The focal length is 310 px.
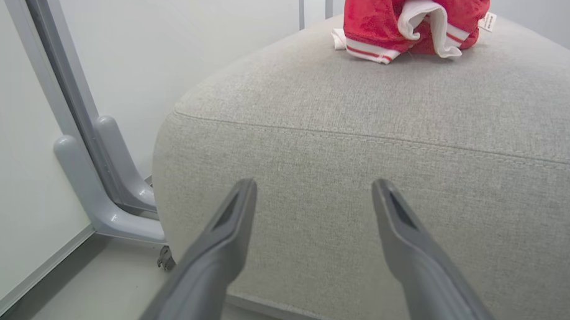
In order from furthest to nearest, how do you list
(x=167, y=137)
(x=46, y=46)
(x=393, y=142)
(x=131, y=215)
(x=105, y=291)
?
(x=131, y=215) → (x=105, y=291) → (x=46, y=46) → (x=167, y=137) → (x=393, y=142)

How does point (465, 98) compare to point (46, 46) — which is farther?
point (46, 46)

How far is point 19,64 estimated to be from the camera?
440mm

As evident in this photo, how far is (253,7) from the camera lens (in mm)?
1002

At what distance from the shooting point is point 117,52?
0.58m

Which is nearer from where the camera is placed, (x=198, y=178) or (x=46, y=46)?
(x=198, y=178)

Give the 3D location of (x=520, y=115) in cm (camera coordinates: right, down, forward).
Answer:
(18.9, -3.6, 22.0)

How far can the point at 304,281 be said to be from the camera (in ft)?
1.01

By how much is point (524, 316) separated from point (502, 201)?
0.11 meters

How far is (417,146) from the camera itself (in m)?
0.23

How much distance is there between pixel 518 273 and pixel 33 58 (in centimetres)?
63.0

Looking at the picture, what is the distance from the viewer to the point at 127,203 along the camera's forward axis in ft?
2.06

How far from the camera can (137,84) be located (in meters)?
0.63

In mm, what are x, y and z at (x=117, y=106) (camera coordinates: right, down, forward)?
(-307, -98, 597)

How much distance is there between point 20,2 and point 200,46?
0.39 metres

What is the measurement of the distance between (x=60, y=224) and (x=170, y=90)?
34.3 cm

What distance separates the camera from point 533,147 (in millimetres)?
202
